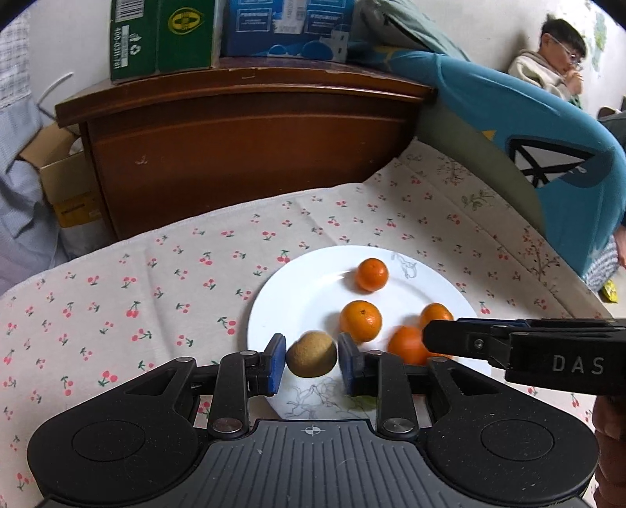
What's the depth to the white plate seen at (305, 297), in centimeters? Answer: Maybe 25.0 cm.
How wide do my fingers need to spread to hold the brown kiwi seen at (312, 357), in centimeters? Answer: It measures about 2.6 cm.
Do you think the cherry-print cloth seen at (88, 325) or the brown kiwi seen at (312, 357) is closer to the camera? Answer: The closer one is the brown kiwi.
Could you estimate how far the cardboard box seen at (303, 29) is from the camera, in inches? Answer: Looks like 15.7 in.
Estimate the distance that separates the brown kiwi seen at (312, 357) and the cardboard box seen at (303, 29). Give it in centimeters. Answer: Looks like 54.9 cm.
